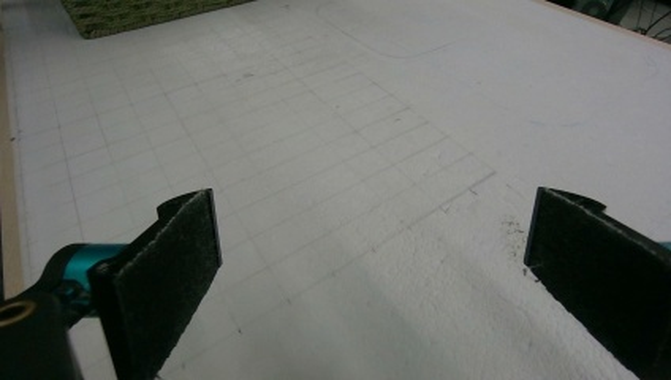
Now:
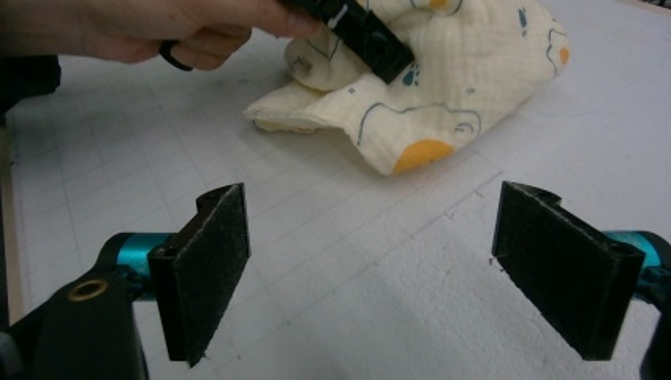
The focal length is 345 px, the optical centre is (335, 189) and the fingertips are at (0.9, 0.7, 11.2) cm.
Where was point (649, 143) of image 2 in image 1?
[630, 154]
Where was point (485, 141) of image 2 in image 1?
[478, 143]
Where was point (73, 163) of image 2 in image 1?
[77, 142]
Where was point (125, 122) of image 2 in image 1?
[130, 106]
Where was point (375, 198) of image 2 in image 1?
[375, 189]
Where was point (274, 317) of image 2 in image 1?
[275, 295]
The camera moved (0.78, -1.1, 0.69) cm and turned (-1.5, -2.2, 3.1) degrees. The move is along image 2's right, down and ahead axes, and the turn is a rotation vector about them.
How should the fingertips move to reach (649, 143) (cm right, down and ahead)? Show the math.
Same point in image 1: (630, 154)
Lens distortion: small
With the camera's turn undone = (630, 154) rotated by (1.5, 2.2, -3.1) degrees = (652, 127)
Shift in y = 127 − 143 = -16 px
Pixels from centre = 127 − 189 = -62 px
Depth = (focal length × move down − pixels from centre × move ahead) ÷ shift = (345 × (-1.1) − (-62) × 0.69) ÷ (-16) = (-379.5 − (-42.78)) ÷ (-16) = -336.72 ÷ (-16) = 21.0 cm
Right of the camera ≈ 19.3 cm
Down from the camera ≈ -2.9 cm
Offset = (right, down, depth) − fingertips = (19.3, -2.9, 21.0) − (0.9, 0.7, 11.2) = (18.4, -3.6, 9.8) cm
If I closed now, would that point be between the fingertips? no
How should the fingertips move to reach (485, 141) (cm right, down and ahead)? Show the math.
Same point in image 1: (478, 143)
Lens distortion: small
With the camera's turn undone = (478, 143) rotated by (1.5, 2.2, -3.1) degrees = (491, 125)
Shift in y = 125 − 141 = -16 px
Pixels from centre = 125 − 189 = -64 px
Depth = (focal length × move down − pixels from centre × move ahead) ÷ shift = (345 × (-1.1) − (-64) × 0.69) ÷ (-16) = (-379.5 − (-44.16)) ÷ (-16) = -335.34 ÷ (-16) = 21.0 cm
Right of the camera = (x − centre x) × depth ÷ focal length = (485 − 335) × 21.0 ÷ 345 = 9.1 cm
Down from the camera = (y − centre y) × depth ÷ focal length = (141 − 189) × 21.0 ÷ 345 = -2.9 cm
Offset = (right, down, depth) − fingertips = (9.1, -2.9, 21.0) − (0.9, 0.7, 11.2) = (8.2, -3.6, 9.8) cm
If I closed now, would that point be between the fingertips? no
